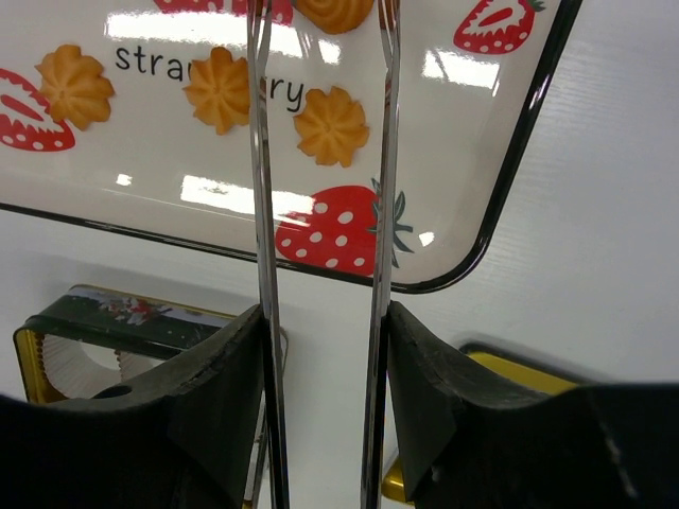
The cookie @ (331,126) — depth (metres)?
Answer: 0.239 m or so.
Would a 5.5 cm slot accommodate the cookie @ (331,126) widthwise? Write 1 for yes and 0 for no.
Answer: 1
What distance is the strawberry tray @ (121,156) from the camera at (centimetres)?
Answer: Approximately 25.8 cm.
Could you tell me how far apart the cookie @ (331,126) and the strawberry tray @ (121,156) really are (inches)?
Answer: approx 5.2 in
